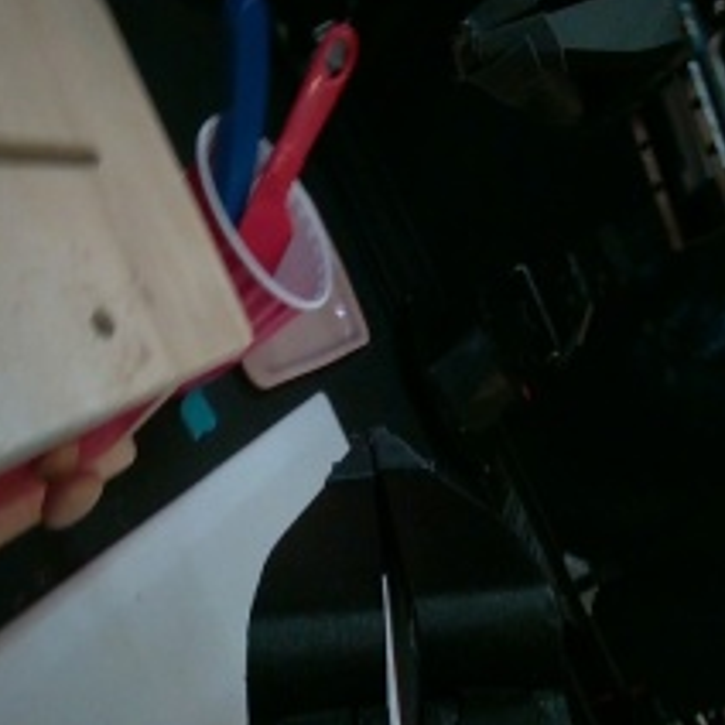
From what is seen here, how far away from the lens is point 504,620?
0.072 metres

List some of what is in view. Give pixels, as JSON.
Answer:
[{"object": "box", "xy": [42, 244]}]

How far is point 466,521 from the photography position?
0.307ft

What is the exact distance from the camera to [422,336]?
2.066ft

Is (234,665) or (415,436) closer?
(234,665)

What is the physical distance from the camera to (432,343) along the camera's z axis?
63.0cm

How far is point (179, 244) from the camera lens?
18.6cm

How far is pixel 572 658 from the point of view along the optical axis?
71 millimetres

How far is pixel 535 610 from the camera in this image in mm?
72

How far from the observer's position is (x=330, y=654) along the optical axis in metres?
0.070

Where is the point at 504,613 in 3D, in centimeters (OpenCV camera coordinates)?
(1.9, 2.6, 7.2)

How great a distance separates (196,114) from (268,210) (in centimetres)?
25.6

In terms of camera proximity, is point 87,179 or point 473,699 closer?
point 473,699

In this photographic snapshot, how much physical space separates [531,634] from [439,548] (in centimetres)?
2.0

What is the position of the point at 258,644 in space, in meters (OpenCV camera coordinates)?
(-0.014, 0.028, 0.071)

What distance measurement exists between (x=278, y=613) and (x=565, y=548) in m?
0.779

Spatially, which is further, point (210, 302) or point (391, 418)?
point (391, 418)

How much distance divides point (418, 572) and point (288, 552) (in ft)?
0.071
